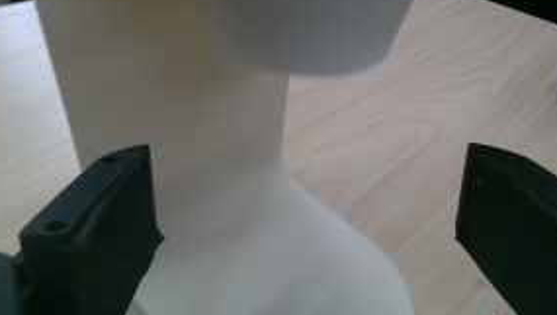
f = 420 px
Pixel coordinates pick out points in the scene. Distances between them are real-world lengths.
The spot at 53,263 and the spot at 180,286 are 12.5cm apart.
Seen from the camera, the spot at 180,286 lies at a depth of 18.0cm.
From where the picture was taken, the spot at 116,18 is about 13.3cm away.
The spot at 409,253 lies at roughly 21.9cm from the camera.
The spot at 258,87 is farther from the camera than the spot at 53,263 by 13.1cm.
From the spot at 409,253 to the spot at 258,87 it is 11.4cm.
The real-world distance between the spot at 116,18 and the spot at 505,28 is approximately 46.8cm.
